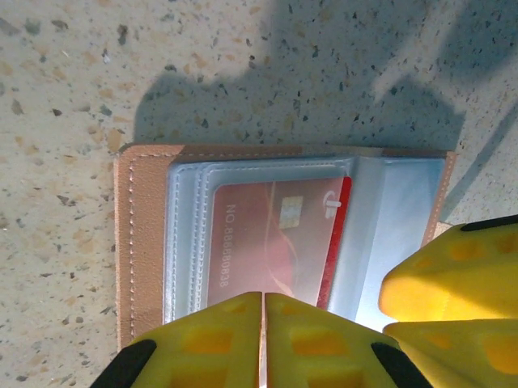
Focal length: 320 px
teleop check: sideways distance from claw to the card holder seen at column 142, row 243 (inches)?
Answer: left by 1.3 inches
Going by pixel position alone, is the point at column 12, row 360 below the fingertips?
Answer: yes
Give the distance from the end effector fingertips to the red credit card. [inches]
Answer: approx. 0.8 inches
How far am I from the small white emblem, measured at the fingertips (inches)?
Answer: approx. 1.8 inches
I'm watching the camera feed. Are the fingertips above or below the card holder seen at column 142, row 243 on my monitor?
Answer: below
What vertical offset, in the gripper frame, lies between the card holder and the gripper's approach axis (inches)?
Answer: up by 0.8 inches
